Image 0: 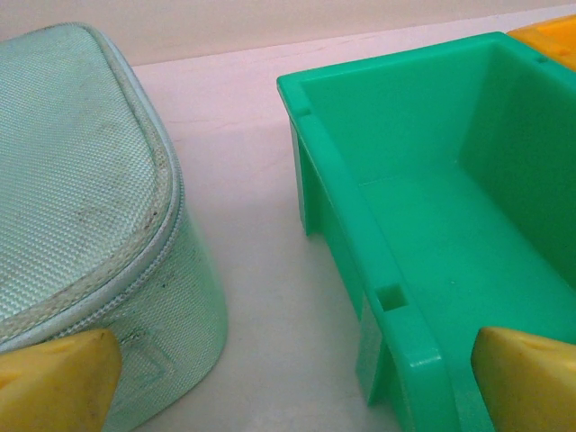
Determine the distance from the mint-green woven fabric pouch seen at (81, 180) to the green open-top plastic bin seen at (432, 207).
6.9 inches.

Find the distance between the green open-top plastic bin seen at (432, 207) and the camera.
8.0 inches.

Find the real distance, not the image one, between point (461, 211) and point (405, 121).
2.4 inches.

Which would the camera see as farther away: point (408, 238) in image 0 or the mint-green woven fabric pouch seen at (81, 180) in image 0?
Point (408, 238) in image 0.

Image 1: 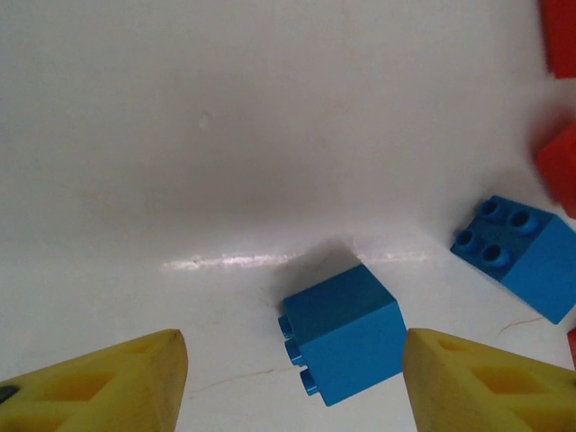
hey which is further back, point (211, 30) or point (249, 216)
Point (249, 216).

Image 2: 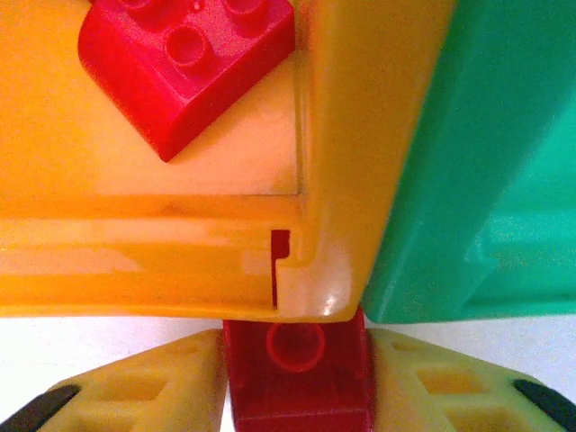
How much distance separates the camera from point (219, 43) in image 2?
3.1 inches.

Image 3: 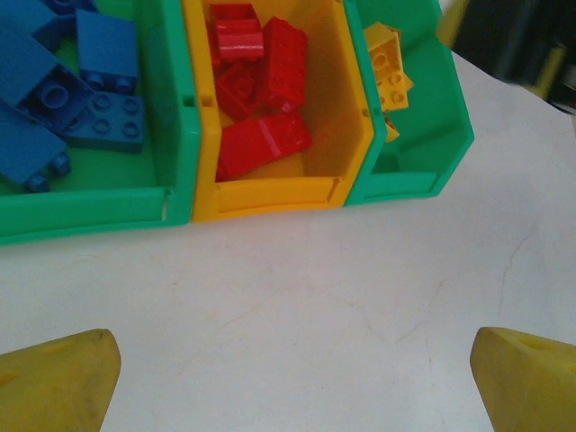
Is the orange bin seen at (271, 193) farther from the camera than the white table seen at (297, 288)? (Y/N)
N.

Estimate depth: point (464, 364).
14.1 inches.

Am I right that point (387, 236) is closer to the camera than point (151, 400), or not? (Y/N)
N.

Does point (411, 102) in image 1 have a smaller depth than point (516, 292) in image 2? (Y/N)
N.

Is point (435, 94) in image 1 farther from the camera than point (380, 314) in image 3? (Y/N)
N.

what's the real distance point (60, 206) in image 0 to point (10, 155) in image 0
1.9 inches.

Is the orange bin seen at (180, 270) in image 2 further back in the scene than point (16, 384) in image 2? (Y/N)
N.

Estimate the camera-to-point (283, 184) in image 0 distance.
9.1 inches.

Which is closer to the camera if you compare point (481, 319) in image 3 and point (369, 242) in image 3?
Point (369, 242) in image 3.

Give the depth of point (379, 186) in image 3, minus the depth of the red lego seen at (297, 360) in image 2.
8.3 inches.

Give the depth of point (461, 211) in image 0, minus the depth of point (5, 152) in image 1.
3.3 inches.

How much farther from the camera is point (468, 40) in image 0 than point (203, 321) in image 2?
2.8 inches.

